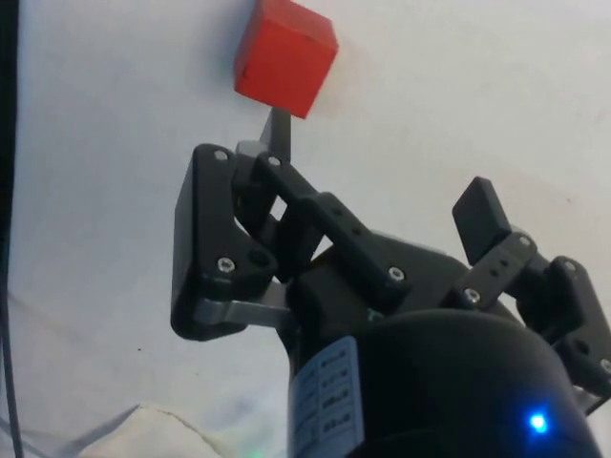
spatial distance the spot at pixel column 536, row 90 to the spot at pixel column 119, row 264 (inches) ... 14.0
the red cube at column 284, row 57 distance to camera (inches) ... 13.4
